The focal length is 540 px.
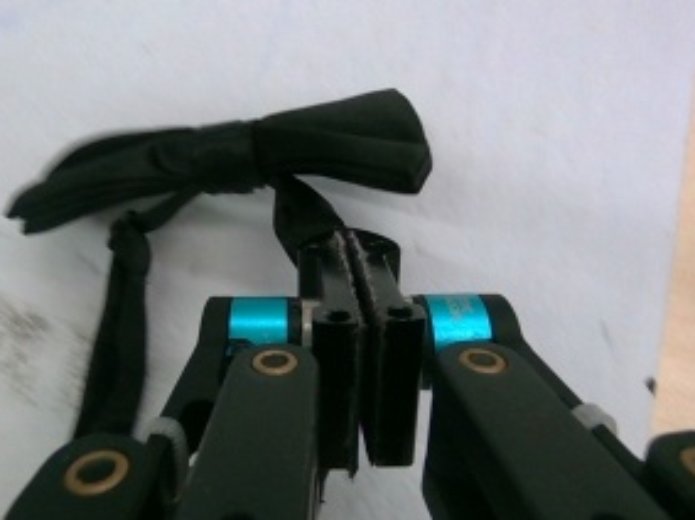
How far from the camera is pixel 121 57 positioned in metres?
0.161

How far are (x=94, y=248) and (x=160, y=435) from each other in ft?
0.314

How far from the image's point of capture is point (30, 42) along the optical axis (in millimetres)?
161

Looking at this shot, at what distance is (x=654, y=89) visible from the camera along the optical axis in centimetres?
16.5

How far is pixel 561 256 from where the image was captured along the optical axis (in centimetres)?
14.9

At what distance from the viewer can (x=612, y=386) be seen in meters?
0.140

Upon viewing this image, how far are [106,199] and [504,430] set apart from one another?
99mm

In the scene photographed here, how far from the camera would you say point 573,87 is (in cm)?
16.4

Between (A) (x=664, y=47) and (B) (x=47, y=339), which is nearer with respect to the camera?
(B) (x=47, y=339)

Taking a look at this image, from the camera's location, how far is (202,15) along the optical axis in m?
0.167

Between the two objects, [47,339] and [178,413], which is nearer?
[178,413]

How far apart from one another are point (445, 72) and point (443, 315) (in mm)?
100

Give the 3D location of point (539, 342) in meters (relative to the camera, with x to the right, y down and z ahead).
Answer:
(0.048, 0.021, 0.143)

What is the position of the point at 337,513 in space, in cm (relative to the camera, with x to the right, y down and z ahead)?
(-0.3, 6.1, 12.8)

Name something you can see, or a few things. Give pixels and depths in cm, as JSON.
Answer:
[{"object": "thin looped strap", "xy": [300, 214], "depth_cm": 12.2}]

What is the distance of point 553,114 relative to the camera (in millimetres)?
162

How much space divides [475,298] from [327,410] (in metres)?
0.031
